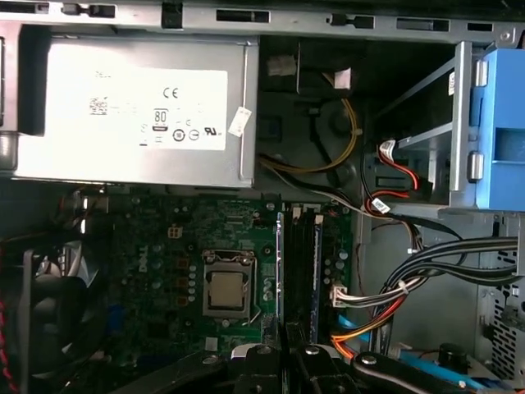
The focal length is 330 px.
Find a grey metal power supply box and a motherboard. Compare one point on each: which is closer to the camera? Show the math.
Grey metal power supply box: at (152, 108), depth: about 17.4 cm
Motherboard: at (192, 267), depth: about 30.9 cm
Comparison: 17.4 < 30.9
Closer to the camera: grey metal power supply box
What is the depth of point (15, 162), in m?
0.174
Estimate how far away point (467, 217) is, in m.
0.266
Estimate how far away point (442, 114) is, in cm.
19.3
